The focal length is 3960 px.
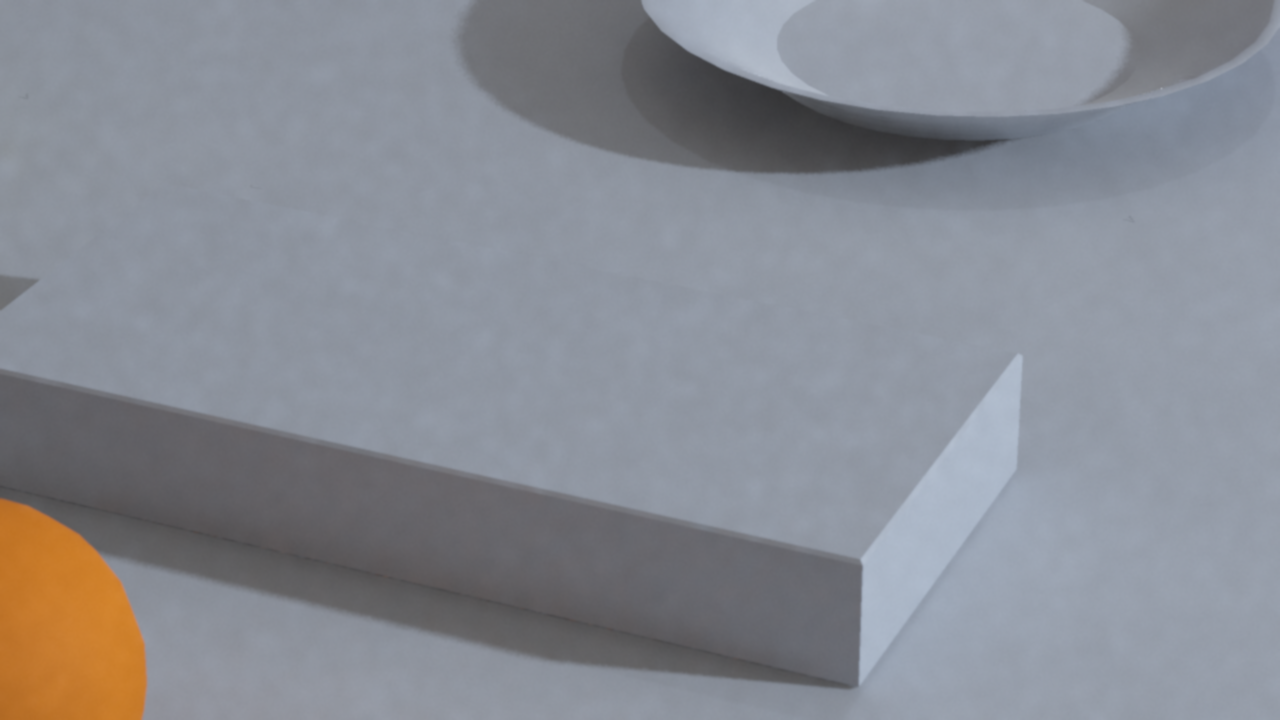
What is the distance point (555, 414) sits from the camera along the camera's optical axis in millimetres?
813

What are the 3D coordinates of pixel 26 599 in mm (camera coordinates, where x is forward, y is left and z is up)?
(693, 107, -42)

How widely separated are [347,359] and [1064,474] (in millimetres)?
156

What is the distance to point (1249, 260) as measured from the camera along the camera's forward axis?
0.942 metres

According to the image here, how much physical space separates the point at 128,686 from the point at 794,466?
0.507 feet

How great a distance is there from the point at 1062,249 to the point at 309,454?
22.5cm

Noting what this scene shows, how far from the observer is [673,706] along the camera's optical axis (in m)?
0.769

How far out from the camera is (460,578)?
803 millimetres

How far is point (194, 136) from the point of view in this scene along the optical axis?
3.291 ft

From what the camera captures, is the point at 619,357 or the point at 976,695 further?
the point at 619,357

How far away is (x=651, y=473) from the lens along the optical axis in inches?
31.15

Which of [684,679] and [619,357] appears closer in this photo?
[684,679]

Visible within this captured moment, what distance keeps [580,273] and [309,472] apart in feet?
0.305

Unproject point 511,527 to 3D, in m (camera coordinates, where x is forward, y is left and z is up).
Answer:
(0.792, 0.026, -0.033)

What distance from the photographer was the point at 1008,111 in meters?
0.965

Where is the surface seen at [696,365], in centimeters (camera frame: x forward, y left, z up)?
(83.2, -1.2, -0.1)

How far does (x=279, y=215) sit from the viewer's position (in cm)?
89.6

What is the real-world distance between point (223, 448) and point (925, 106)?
0.873 ft

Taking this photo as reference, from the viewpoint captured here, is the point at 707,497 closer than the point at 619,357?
Yes

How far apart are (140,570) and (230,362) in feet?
0.162

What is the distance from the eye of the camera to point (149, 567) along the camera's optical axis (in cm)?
81.5
